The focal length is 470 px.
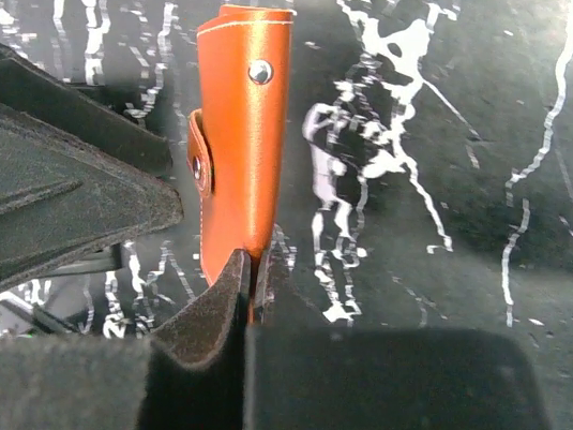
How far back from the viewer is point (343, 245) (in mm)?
234

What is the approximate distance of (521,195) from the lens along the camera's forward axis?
0.180 metres

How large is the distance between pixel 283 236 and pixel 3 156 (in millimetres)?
150

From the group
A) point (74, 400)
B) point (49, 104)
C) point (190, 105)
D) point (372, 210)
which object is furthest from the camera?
point (190, 105)

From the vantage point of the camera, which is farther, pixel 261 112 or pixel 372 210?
pixel 372 210

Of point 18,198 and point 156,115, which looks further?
point 156,115

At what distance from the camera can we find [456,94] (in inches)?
7.28

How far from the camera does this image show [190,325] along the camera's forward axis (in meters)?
0.084

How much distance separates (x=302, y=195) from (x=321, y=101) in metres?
0.049

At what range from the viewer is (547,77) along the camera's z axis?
6.52 inches

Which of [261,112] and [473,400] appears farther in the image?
[261,112]

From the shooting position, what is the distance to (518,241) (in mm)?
185

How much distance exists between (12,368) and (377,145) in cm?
19.3

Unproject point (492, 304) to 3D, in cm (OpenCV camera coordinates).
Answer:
(8.7, 3.7, 19.7)

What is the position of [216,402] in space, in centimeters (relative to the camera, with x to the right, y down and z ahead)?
(-0.8, 2.1, 5.2)

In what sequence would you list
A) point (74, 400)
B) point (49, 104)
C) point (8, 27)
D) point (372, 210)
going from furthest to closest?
1. point (8, 27)
2. point (372, 210)
3. point (49, 104)
4. point (74, 400)

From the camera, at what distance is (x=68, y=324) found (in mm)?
432

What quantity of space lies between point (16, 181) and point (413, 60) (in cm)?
15.4

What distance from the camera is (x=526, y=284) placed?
18.7 centimetres

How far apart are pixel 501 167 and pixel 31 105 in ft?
0.600

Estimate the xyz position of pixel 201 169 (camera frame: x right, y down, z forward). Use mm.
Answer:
(-30, -16, 166)

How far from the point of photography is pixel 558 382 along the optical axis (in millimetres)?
189

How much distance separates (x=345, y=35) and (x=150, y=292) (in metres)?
0.230
